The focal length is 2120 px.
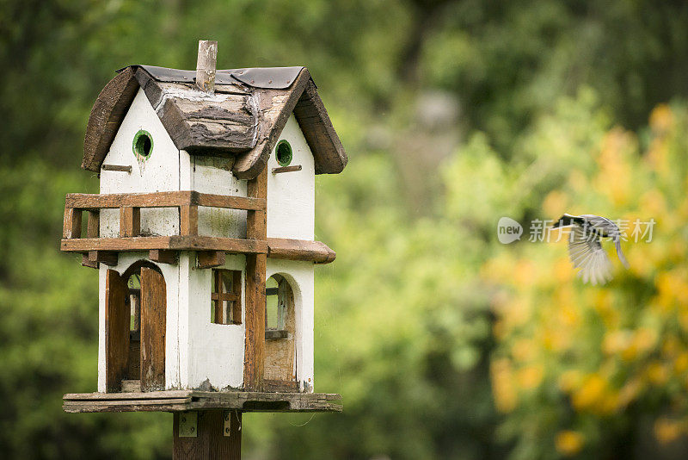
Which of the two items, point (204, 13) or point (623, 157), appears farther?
point (204, 13)

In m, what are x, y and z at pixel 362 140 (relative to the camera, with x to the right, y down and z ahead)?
(0.27, -1.31, 31.23)

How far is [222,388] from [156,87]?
1.28 m

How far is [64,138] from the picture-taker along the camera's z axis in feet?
78.4

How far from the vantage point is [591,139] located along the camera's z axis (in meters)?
22.9

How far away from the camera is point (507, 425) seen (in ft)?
85.8

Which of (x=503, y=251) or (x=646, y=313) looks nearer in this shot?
(x=646, y=313)

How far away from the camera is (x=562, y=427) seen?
86.4 feet

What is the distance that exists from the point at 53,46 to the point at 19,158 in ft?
8.00

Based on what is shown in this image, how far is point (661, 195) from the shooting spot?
1986 cm

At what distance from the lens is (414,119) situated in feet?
108

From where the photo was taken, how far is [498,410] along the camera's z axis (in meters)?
27.6

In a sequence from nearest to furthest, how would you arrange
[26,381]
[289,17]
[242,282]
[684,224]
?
[242,282] < [684,224] < [26,381] < [289,17]

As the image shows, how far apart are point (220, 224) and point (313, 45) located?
22794 mm

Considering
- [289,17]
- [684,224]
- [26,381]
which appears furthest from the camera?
[289,17]

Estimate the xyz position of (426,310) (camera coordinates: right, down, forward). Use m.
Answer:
(1.02, 0.99, 26.05)

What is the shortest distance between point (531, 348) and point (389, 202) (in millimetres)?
10239

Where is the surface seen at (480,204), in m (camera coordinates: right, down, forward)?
(1.49, -0.28, 23.14)

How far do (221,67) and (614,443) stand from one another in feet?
29.0

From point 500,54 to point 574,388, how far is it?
10027 millimetres

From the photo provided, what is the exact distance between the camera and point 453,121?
32625 mm

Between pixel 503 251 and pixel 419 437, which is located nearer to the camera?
pixel 503 251

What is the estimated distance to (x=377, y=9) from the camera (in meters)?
32.9
